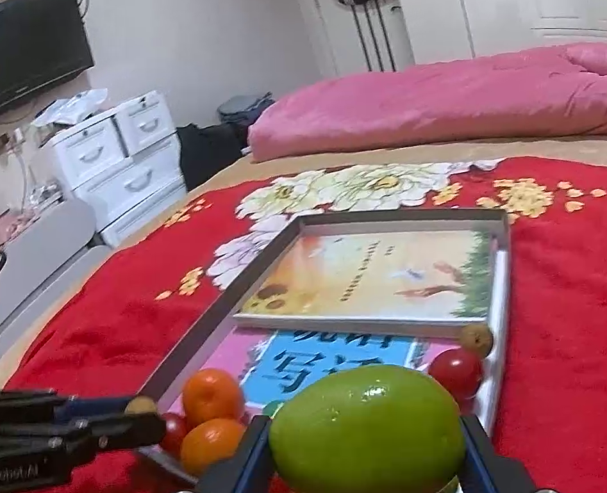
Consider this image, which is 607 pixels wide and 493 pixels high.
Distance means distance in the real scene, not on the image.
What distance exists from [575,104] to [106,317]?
30.83 inches

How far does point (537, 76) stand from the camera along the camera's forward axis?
61.8 centimetres

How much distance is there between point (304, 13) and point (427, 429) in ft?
12.42

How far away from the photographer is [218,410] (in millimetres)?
212

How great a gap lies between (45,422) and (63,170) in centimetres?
135.2

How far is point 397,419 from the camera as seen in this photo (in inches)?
3.48

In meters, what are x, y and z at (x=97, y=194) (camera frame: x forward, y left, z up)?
(1.358, 0.793, 0.228)

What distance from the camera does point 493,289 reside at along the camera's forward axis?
0.862 ft

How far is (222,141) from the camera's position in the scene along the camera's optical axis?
1.78 meters

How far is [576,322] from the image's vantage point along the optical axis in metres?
0.21

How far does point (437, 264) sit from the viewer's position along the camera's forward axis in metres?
0.32

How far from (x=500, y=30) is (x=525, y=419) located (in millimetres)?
2644

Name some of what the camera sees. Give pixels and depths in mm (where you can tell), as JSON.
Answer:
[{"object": "television", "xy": [8, 59]}, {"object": "pink quilt", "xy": [500, 98], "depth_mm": 618}, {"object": "big green fruit", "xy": [366, 438], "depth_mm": 87}]

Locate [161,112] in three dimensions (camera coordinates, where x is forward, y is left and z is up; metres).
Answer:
(1.579, 0.626, 0.601)

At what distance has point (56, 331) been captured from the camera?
0.46 meters

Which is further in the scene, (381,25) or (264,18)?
(381,25)

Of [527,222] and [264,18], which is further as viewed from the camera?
[264,18]

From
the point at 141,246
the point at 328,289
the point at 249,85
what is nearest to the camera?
the point at 328,289
